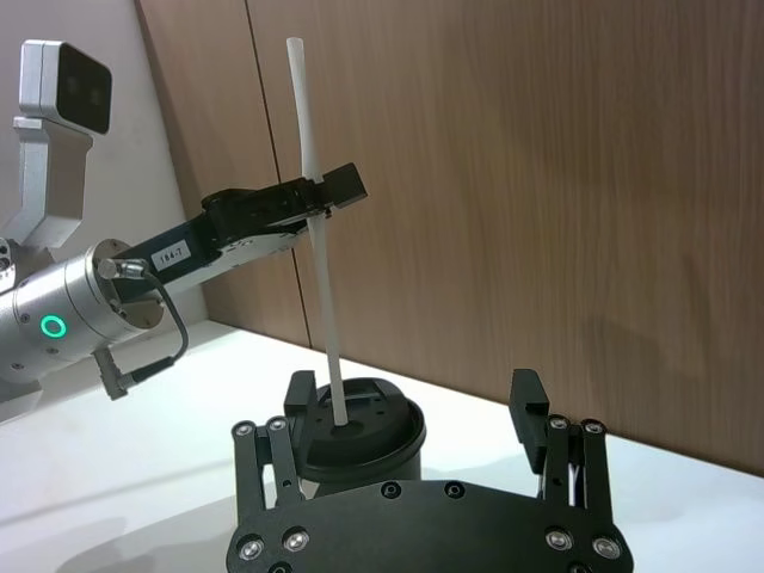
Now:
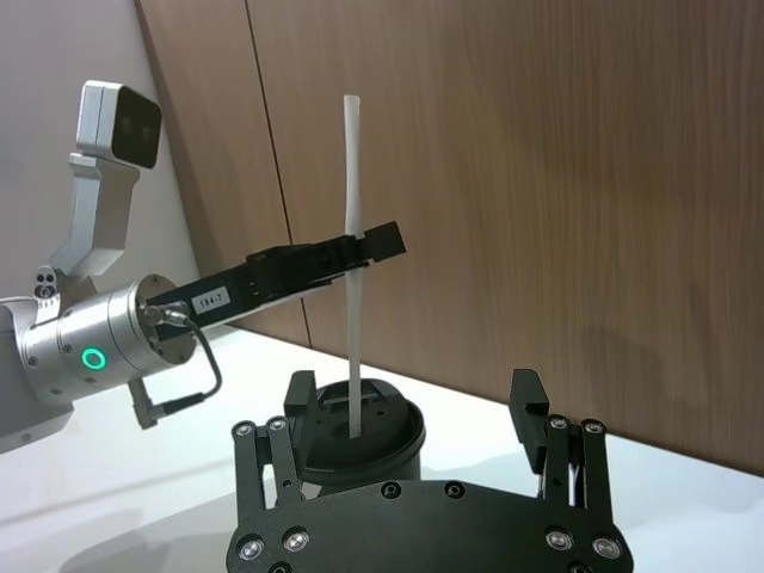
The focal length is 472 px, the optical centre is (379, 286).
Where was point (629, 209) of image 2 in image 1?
[630, 208]
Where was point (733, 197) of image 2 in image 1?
[734, 196]
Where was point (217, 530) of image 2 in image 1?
[218, 532]
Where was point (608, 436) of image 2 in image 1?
[608, 436]
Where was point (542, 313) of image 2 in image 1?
[542, 313]
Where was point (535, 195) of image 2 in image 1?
[535, 194]
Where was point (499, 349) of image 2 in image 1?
[499, 348]
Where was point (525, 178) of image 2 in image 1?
[526, 177]
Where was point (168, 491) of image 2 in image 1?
[169, 491]
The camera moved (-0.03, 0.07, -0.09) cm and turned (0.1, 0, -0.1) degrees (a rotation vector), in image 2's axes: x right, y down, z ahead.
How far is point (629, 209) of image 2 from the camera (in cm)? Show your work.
In image 1: (630, 208)
Lens distortion: small
Corrected for the turn = (630, 208) rotated by (-0.1, 0, 0.1) degrees = (630, 209)
Shift in x = 630 - 629 = 1 px, too small to triangulate
Depth: about 31.7 cm
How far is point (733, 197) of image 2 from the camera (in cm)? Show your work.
In image 1: (734, 196)
Lens distortion: small
Corrected for the turn = (734, 196) rotated by (-0.1, 0, 0.1) degrees = (734, 197)
Shift in x = 734 - 733 = 1 px, too small to triangulate
Depth: about 27.4 cm
